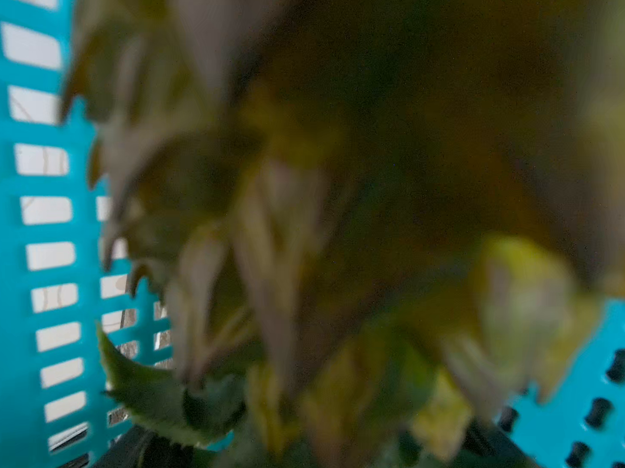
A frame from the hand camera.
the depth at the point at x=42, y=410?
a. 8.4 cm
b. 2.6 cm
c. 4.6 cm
a

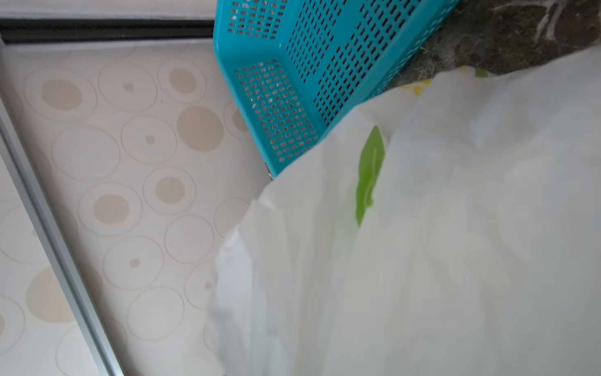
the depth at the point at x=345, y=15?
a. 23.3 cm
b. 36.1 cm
b

